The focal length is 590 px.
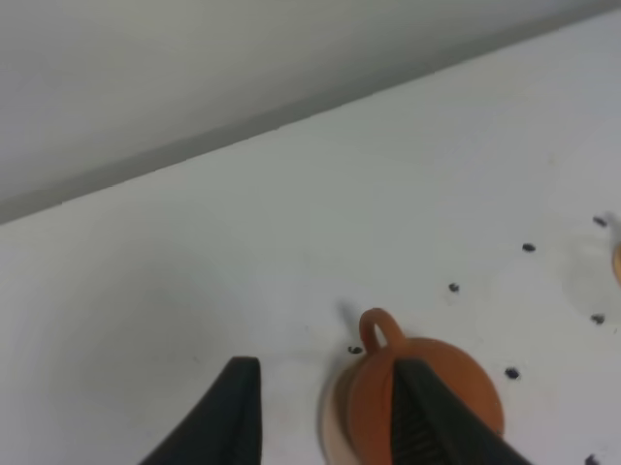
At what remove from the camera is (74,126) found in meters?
0.492

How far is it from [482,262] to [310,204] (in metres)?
0.141

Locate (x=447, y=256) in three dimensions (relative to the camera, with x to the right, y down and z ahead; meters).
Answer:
(0.102, 0.016, 0.454)

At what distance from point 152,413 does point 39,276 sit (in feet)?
0.423

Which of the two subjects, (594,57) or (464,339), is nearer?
(464,339)

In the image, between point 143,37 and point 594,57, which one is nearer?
point 143,37

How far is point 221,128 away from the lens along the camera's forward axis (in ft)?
1.887

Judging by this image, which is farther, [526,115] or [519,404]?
[526,115]

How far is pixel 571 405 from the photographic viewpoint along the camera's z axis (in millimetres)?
398

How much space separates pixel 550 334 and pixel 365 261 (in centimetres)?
14.2

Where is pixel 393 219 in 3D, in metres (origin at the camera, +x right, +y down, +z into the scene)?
(0.062, -0.013, 0.468)

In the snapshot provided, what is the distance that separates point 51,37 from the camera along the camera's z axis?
0.417m

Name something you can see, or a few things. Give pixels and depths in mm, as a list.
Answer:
- teapot (374, 392): 382 mm

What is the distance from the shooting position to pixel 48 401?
0.360 meters

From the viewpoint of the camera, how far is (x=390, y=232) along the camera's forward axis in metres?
0.460

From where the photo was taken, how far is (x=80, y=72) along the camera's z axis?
1.481 feet

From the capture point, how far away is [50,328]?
1.268 feet

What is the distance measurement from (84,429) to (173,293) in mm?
101
